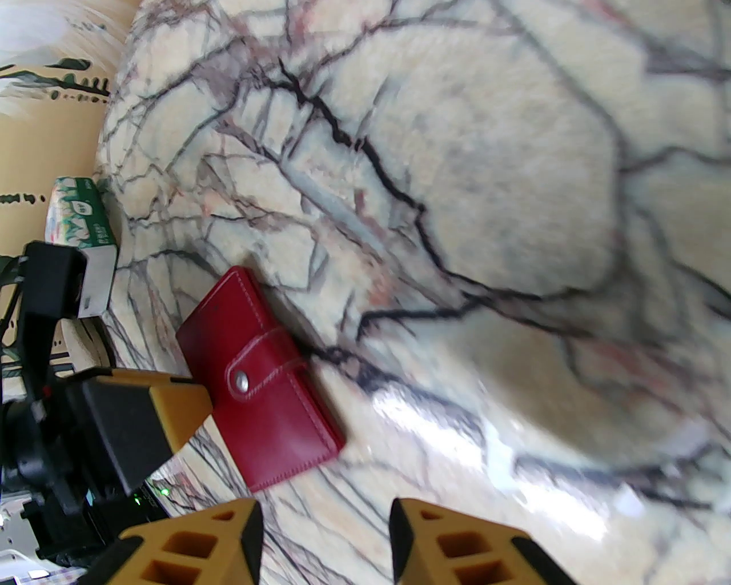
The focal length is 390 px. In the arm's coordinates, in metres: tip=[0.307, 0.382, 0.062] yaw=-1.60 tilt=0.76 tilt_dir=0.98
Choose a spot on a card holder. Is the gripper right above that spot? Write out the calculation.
Card holder: at (260, 380)
Where the gripper would land: (433, 414)
Offset right in the image ≈ -0.078 m
Offset up in the image ≈ 0.003 m
Image right, in the arm's axes = (cos(yaw), sin(yaw)) = (cos(-1.60), sin(-1.60)) = (-0.029, -1.000)
Image up, in the arm's axes = (-sin(yaw), cos(yaw)) = (1.000, -0.029)
Move = offset right · image right + offset up · image up = -0.078 · (-0.029, -1.000) + 0.003 · (1.000, -0.029) = (0.005, 0.078) m
Goal = tip + move = (0.307, 0.382) + (0.005, 0.078) = (0.312, 0.460) m
Length of the move = √(0.005² + 0.078²) = 0.078 m
Lined up (within 0.02 m)? 0.078 ≥ 0.02, so no
